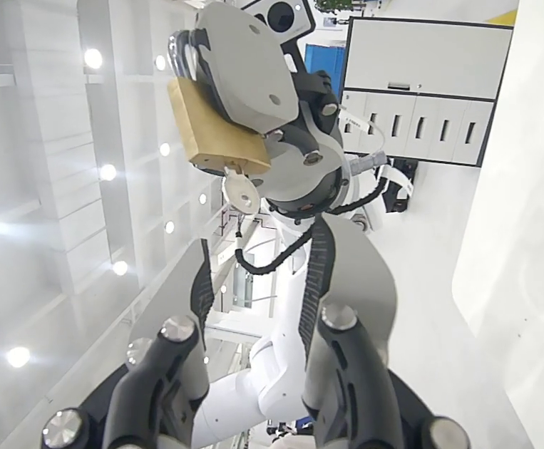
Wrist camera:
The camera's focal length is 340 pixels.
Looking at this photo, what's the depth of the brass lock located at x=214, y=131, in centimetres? 13.6 cm.
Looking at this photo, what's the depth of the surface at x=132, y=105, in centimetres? 448.7 cm.
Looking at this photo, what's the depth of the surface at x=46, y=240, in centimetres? 348.9 cm.
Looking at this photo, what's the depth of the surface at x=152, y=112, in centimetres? 486.6 cm.
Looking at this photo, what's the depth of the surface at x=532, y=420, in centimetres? 33.3 cm.
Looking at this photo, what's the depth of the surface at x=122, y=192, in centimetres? 434.4 cm.
